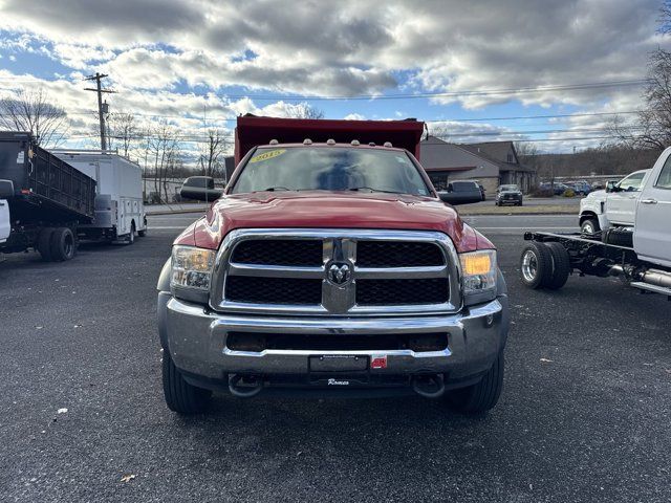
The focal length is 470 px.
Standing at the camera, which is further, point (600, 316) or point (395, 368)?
point (600, 316)

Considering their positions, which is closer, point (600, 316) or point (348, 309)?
point (348, 309)

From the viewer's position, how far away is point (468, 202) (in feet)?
15.3

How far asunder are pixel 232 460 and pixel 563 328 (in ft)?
13.8

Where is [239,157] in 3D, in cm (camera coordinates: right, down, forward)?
(-131, -128, 638)

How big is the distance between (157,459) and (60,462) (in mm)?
549

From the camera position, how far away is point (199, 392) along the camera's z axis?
3094 mm

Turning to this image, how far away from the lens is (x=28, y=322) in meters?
5.69

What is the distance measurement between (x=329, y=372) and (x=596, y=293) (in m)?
6.31

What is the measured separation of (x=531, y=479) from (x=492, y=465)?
212 mm

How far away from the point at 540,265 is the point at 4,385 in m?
6.71

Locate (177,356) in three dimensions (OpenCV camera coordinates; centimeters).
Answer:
(-89, 59, 262)

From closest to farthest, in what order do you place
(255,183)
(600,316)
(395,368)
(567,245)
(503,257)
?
1. (395,368)
2. (255,183)
3. (600,316)
4. (567,245)
5. (503,257)

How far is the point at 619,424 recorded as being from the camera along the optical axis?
3166mm

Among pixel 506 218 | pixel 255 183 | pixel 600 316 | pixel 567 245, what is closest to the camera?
pixel 255 183

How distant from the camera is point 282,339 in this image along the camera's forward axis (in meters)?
2.55

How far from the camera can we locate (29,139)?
9.37 meters

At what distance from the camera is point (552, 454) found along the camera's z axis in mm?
2814

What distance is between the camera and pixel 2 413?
3.29 m

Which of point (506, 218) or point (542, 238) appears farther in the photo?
point (506, 218)

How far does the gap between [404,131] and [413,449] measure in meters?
4.31

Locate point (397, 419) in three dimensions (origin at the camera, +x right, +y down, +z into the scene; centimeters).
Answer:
(43, 116, 322)

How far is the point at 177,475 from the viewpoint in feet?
8.48
